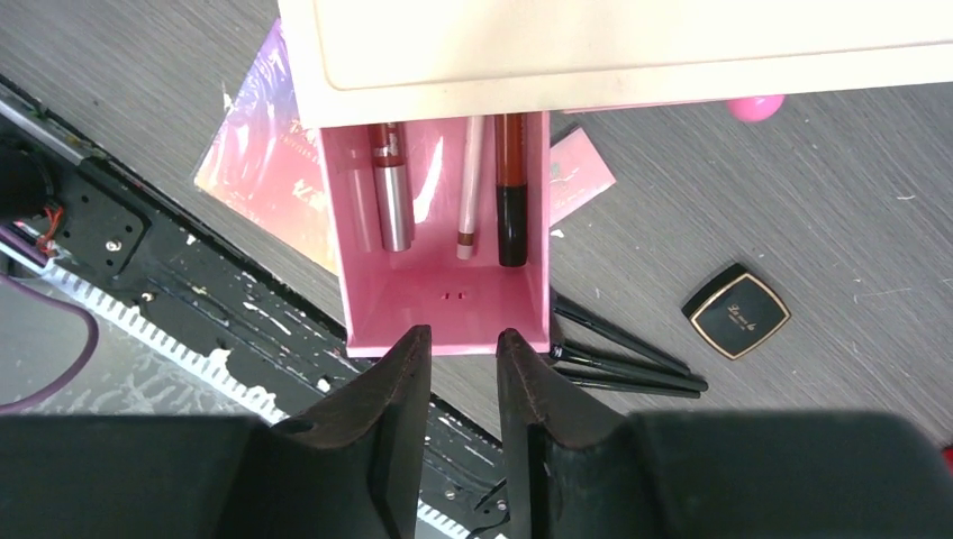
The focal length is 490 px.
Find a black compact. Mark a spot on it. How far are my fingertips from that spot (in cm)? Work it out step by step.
Where the fingertips would meet: pixel (460, 334), depth ≈ 14.9 cm
Black compact: pixel (736, 311), depth ≈ 40.3 cm
Forward = object depth − fingertip depth = 40.3 − 14.9 = 25.4 cm
Right of the fingertips ≈ 22.5 cm
Down from the fingertips ≈ 1.2 cm
Straight-line distance = √(forward² + right² + down²) = √(25.4² + 22.5² + 1.2²) = 34.0 cm
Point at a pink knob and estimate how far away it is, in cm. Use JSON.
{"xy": [752, 109], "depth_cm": 17.3}
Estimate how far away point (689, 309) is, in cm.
41.6
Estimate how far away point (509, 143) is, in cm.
20.5
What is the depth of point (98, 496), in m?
0.031
